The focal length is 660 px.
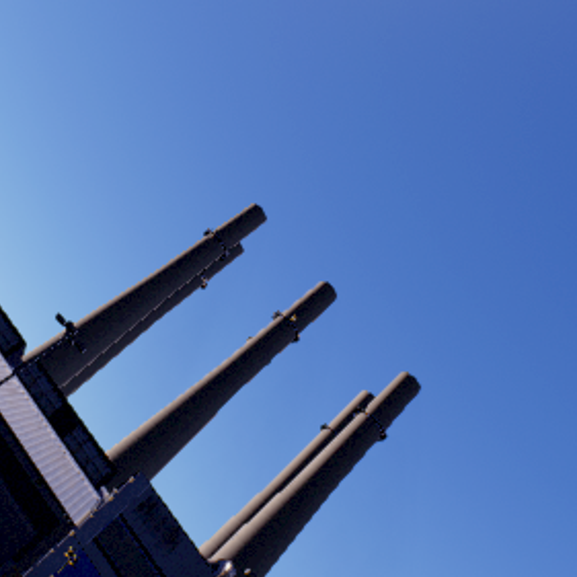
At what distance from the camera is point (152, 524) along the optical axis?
41.1 metres

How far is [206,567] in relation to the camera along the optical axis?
4147cm

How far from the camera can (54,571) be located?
125 ft

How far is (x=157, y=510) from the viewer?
136 ft

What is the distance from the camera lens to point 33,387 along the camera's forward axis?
166 feet

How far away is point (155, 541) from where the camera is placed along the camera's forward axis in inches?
1607
